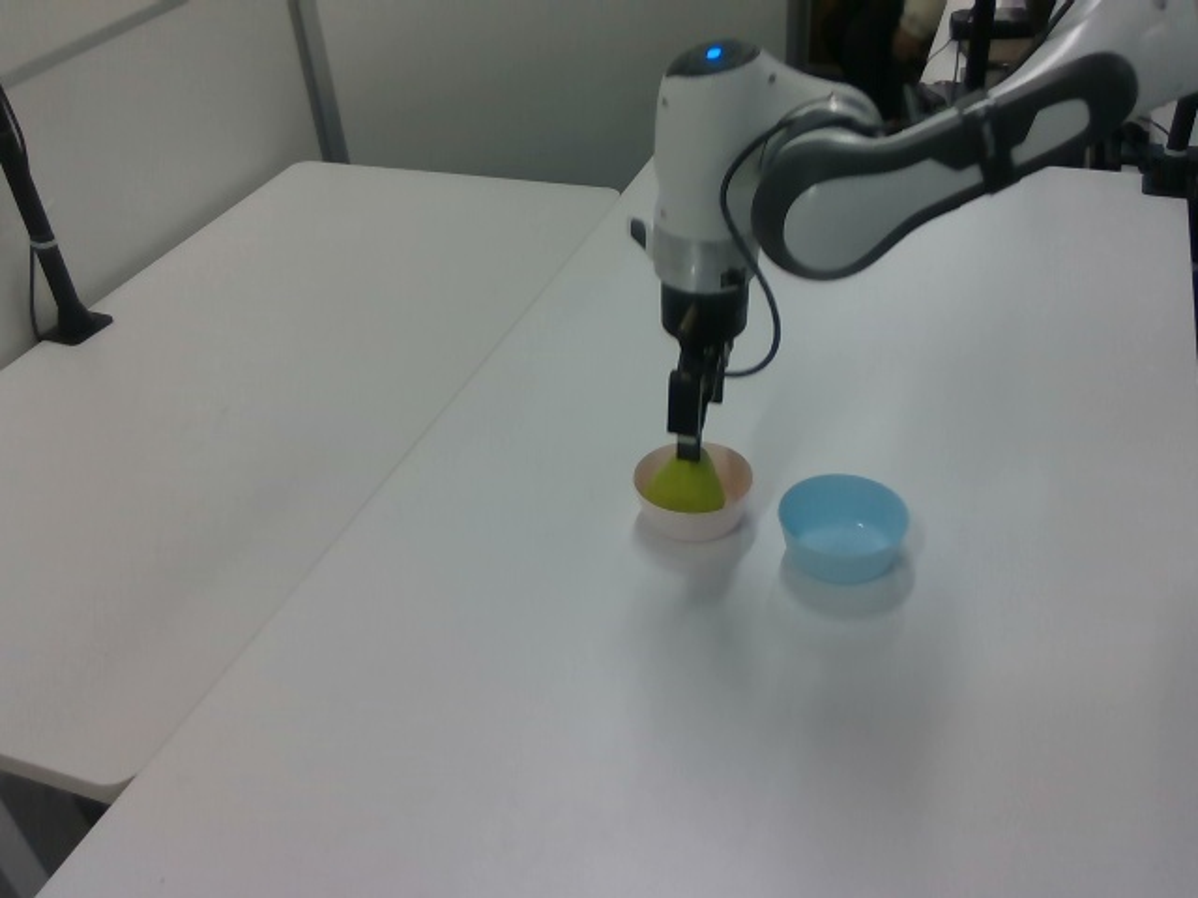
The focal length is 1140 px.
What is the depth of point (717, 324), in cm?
94.5
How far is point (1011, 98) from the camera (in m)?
0.745
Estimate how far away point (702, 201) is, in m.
0.873
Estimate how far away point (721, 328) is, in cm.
94.9
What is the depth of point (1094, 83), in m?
0.736
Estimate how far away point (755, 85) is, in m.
0.830
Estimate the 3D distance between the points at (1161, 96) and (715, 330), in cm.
36.2
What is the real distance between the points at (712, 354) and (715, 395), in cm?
10.3
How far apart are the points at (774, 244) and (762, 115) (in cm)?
11.1
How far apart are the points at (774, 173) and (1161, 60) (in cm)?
25.9
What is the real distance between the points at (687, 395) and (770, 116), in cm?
23.4
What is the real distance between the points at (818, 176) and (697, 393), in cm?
23.6
